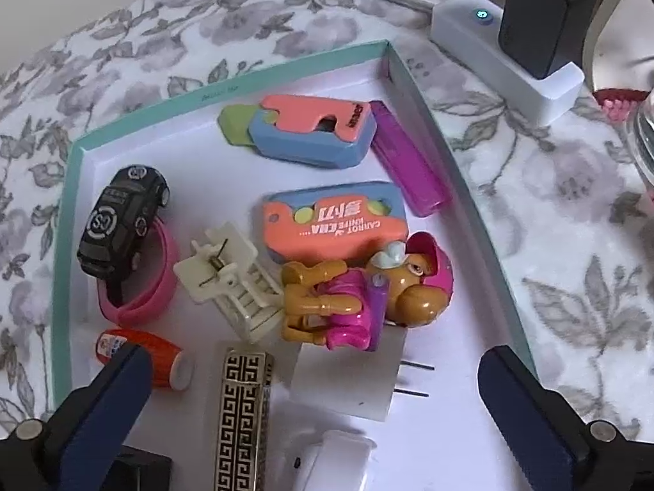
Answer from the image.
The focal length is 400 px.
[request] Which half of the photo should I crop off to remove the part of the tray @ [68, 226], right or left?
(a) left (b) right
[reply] a
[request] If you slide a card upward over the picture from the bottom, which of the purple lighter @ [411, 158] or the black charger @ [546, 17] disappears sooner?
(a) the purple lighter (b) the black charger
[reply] a
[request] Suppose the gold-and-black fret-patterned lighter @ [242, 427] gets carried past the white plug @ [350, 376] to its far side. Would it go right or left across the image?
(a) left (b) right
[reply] b
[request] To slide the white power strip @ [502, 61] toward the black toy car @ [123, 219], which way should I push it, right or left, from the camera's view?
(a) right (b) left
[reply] b
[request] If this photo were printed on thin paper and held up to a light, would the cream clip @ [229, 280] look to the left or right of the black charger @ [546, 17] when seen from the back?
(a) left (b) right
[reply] b
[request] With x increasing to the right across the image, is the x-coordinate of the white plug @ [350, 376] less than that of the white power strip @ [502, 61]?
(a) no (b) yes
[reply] b
